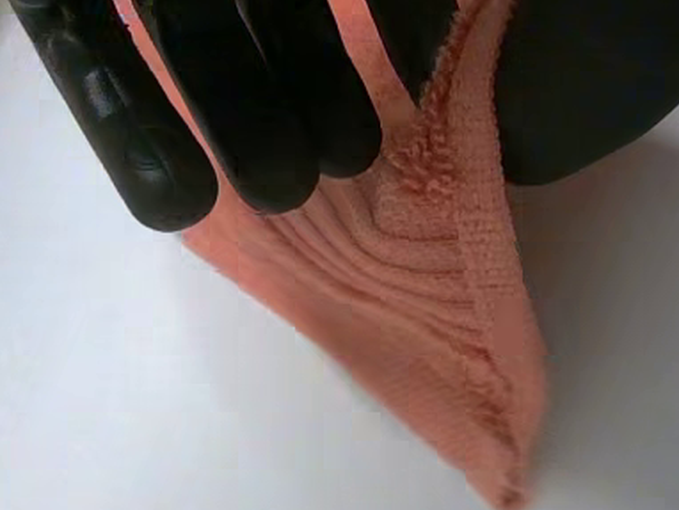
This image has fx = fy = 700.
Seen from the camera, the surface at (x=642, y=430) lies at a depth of 5.6 inches.
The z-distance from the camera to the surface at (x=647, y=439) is 5.5 inches.
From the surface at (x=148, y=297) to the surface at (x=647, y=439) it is 7.5 inches.
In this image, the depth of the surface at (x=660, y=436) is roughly 5.5 inches.
